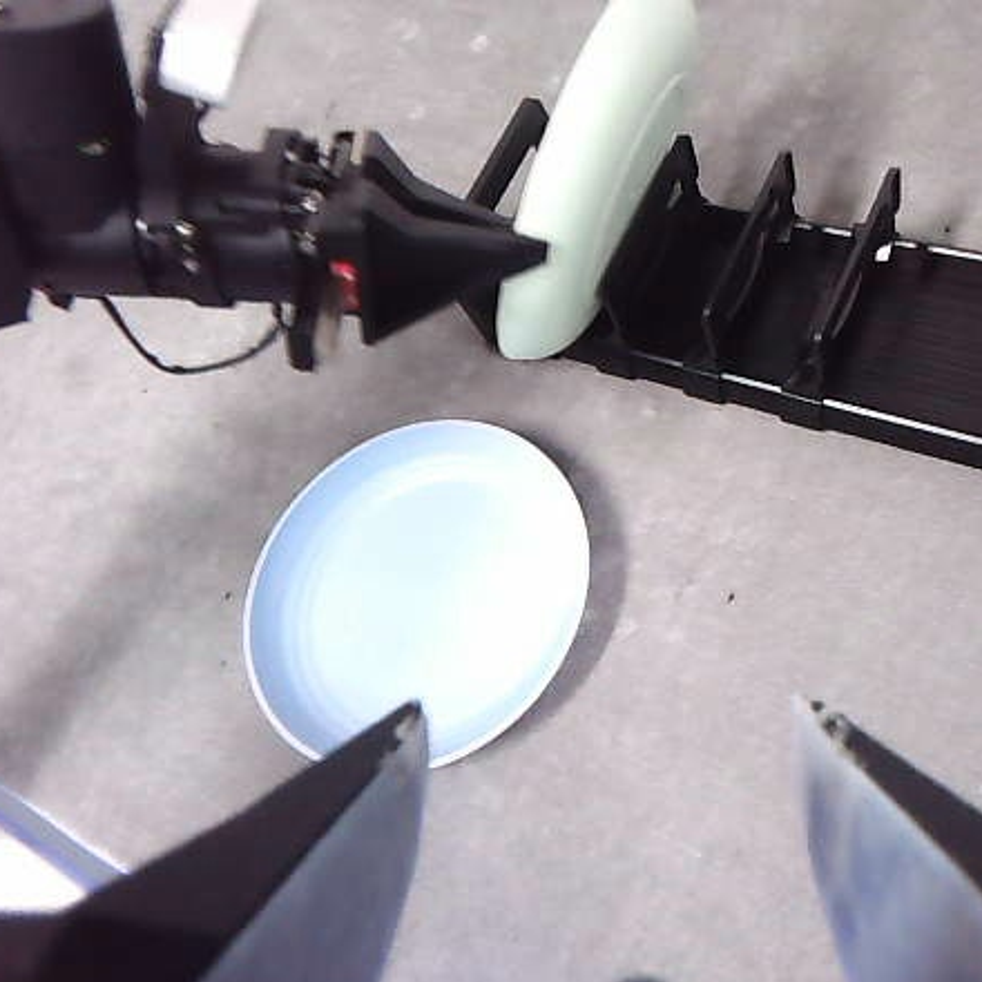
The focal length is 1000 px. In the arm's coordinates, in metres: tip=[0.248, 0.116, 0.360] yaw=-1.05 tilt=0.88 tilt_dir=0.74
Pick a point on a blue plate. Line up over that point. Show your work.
Blue plate: at (418, 585)
Going straight down, the gripper lands at: (827, 956)
Offset right in the image ≈ -0.209 m
Offset up in the image ≈ 0.191 m
Image right, in the arm's axes = (cos(yaw), sin(yaw)) = (cos(-1.05), sin(-1.05)) = (0.498, -0.867)
Image up, in the arm's axes = (-sin(yaw), cos(yaw)) = (0.867, 0.498)
Move = offset right * image right + offset up * image up = -0.209 * (0.498, -0.867) + 0.191 * (0.867, 0.498) = (0.062, 0.276) m
New position = tip + move = (0.248, 0.116) + (0.062, 0.276) = (0.310, 0.392) m
Length of the move = sqrt(0.062^2 + 0.276^2) = 0.283 m
Already lined up (within 0.02 m)? 0.283 >= 0.02, so no
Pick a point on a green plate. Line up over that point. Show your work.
Green plate: at (599, 168)
Going straight down, the gripper lands at: (827, 956)
Offset right in the image ≈ -0.057 m
Offset up in the image ≈ 0.289 m
Image right, in the arm's axes = (cos(yaw), sin(yaw)) = (cos(-1.05), sin(-1.05)) = (0.498, -0.867)
Image up, in the arm's axes = (-sin(yaw), cos(yaw)) = (0.867, 0.498)
Move = offset right * image right + offset up * image up = -0.057 * (0.498, -0.867) + 0.289 * (0.867, 0.498) = (0.222, 0.193) m
New position = tip + move = (0.248, 0.116) + (0.222, 0.193) = (0.470, 0.309) m
Length of the move = sqrt(0.222^2 + 0.193^2) = 0.294 m
Already lined up (within 0.02 m)? 0.294 >= 0.02, so no
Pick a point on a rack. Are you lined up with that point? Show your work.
Rack: at (902, 344)
Going straight down, the gripper lands at: (827, 956)
Offset right in the image ≈ 0.064 m
Offset up in the image ≈ 0.293 m
Image right, in the arm's axes = (cos(yaw), sin(yaw)) = (cos(-1.05), sin(-1.05)) = (0.498, -0.867)
Image up, in the arm's axes = (-sin(yaw), cos(yaw)) = (0.867, 0.498)
Move = offset right * image right + offset up * image up = 0.064 * (0.498, -0.867) + 0.293 * (0.867, 0.498) = (0.286, 0.090) m
New position = tip + move = (0.248, 0.116) + (0.286, 0.090) = (0.534, 0.206) m
Length of the move = sqrt(0.286^2 + 0.090^2) = 0.300 m
Lined up (within 0.02 m)? 0.300 >= 0.02, so no
